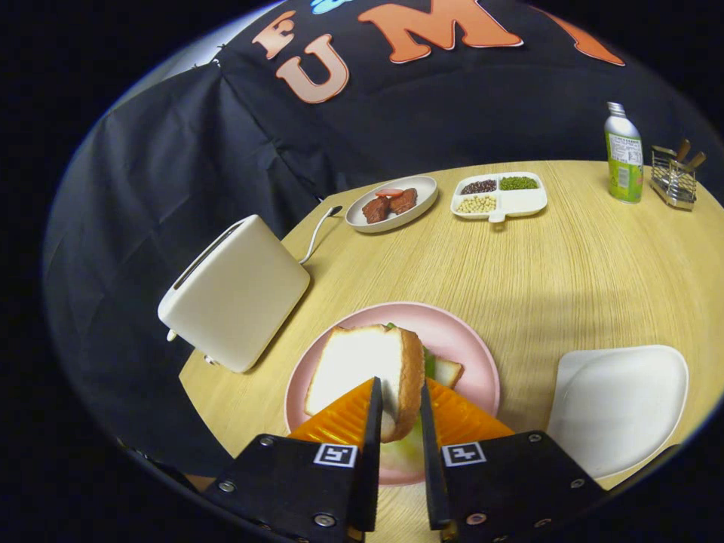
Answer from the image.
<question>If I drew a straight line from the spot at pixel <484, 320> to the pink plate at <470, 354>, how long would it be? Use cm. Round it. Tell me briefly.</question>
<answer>Roughly 5 centimetres in a straight line.</answer>
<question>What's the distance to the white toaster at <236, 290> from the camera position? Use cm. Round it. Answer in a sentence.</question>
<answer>The camera is 30 centimetres from the white toaster at <236, 290>.</answer>
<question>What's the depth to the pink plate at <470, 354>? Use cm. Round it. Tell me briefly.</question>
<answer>Looks like 18 centimetres.</answer>
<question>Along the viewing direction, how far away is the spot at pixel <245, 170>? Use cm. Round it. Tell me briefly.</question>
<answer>Depth: 94 centimetres.</answer>
